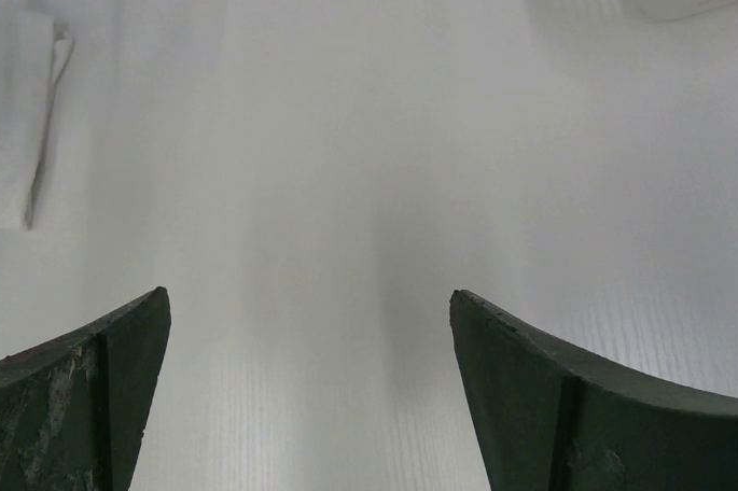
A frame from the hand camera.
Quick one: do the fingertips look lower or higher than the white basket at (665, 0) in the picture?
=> In the picture, the fingertips appear lower than the white basket at (665, 0).
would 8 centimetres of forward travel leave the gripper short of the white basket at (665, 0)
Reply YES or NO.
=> YES
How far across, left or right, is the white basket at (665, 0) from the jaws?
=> Looks like 7.8 inches right.
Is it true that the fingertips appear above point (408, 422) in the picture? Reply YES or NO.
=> YES.
